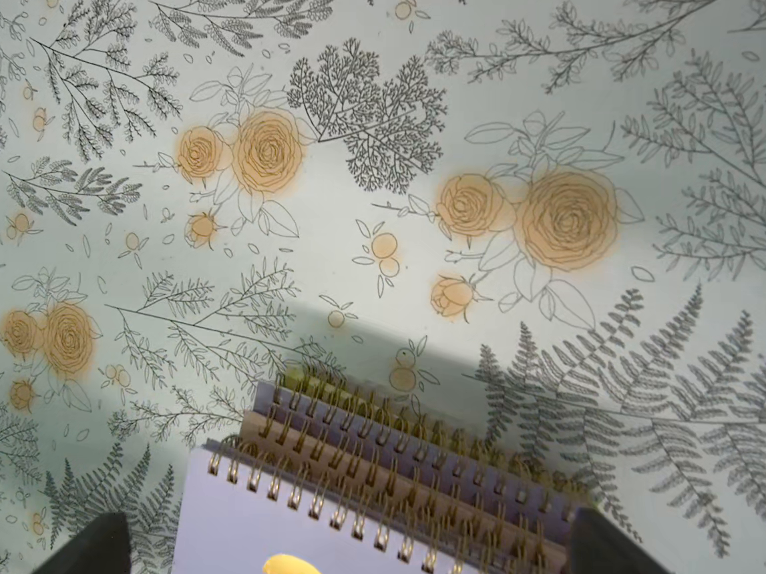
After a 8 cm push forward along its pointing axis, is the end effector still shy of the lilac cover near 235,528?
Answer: no
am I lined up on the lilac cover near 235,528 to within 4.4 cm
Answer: no
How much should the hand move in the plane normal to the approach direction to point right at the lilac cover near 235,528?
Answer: 4.2 cm left, then 6.9 cm down
